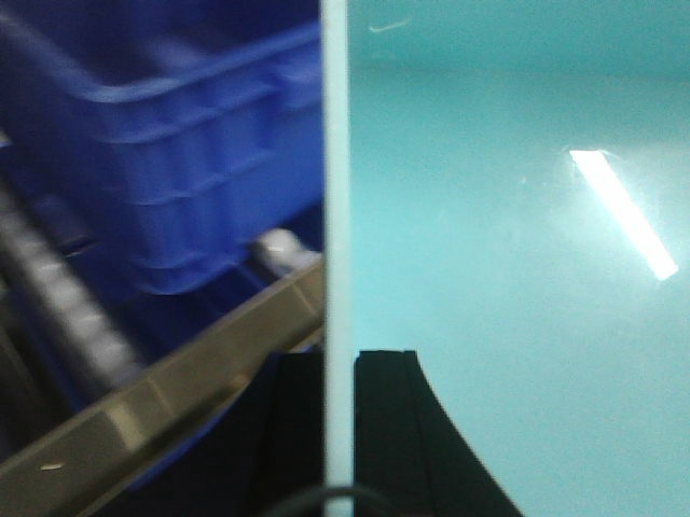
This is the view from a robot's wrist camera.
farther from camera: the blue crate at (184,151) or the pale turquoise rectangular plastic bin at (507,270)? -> blue crate
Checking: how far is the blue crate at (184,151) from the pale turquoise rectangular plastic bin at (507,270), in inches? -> 8.7
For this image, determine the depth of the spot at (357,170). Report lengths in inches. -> 8.7
